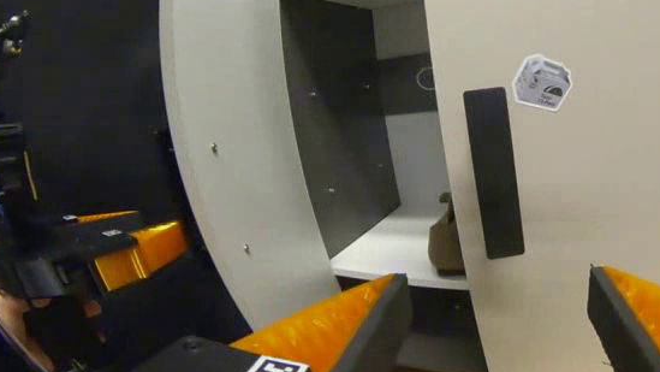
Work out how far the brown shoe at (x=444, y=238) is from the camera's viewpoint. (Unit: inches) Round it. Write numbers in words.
Nineteen inches
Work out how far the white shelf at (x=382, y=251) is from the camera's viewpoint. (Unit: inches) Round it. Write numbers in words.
Twenty-four inches
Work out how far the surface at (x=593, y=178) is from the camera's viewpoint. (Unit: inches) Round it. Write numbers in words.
Eleven inches
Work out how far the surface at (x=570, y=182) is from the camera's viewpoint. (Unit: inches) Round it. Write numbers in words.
Twelve inches
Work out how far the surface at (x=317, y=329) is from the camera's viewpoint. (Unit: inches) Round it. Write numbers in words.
Five inches
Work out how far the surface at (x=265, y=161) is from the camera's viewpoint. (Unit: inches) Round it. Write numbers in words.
Nineteen inches
